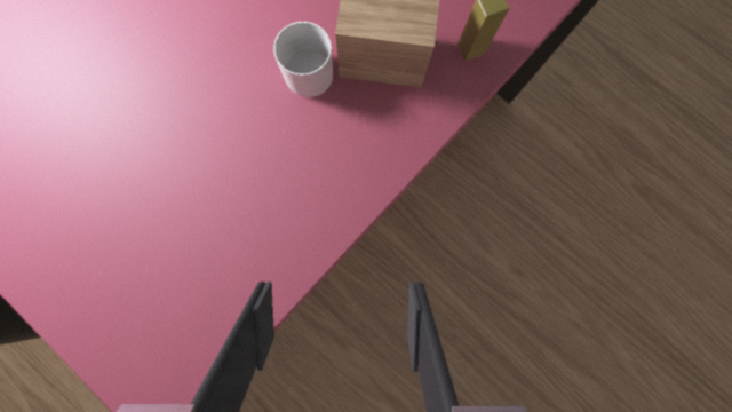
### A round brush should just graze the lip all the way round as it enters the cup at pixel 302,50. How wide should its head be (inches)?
2.3 inches

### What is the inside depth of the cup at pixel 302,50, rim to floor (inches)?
2.3 inches

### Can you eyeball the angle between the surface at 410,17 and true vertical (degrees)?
90°

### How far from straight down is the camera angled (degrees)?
9°

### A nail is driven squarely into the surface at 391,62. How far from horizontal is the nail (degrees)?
0°

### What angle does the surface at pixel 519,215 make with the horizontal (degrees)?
0°

